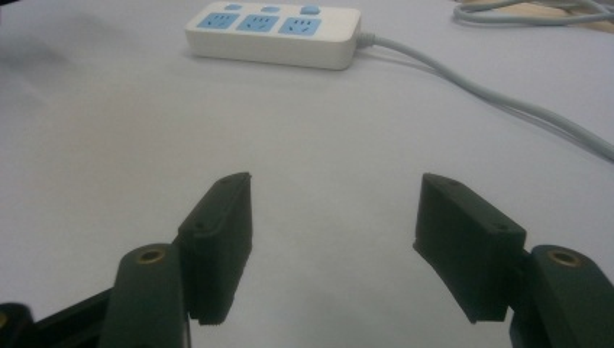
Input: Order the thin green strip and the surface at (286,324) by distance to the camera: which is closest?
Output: Not in the image
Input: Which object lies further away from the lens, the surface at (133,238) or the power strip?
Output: The power strip
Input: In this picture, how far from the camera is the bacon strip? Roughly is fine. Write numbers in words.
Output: No bacon strip visible
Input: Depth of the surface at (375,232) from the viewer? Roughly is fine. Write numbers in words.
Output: Eighteen centimetres
